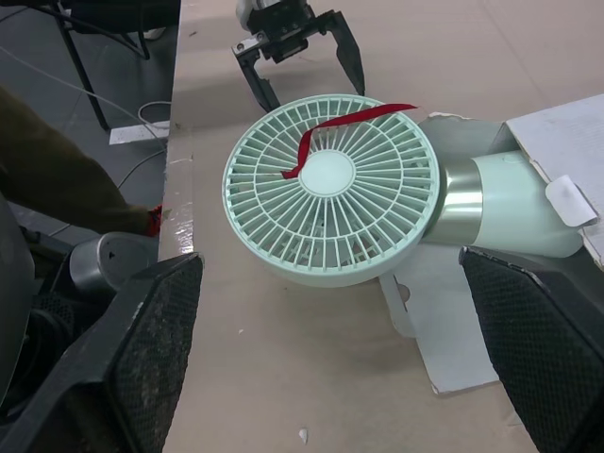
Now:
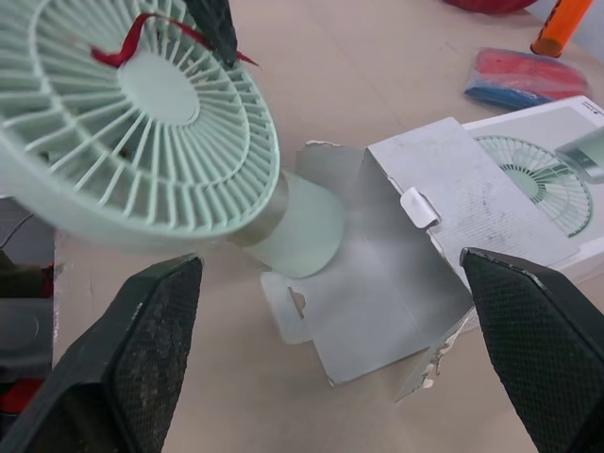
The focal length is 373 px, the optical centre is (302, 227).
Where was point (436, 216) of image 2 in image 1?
[594, 214]
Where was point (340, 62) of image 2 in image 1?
[474, 20]
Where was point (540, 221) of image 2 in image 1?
out of view
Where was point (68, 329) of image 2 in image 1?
hidden
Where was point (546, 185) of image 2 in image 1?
out of view
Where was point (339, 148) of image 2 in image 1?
[471, 119]
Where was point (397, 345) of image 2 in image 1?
hidden
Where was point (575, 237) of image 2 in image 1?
out of view
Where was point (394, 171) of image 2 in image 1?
[542, 152]
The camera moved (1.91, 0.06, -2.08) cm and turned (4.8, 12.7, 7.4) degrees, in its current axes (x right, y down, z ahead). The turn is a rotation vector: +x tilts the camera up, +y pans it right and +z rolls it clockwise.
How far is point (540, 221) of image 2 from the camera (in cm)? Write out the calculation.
In image 1: out of view, so can't triangulate
Estimated depth ≈ 24.6 cm
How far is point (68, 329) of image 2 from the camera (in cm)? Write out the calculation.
In image 1: hidden, so can't triangulate
Estimated depth ≈ 27.7 cm
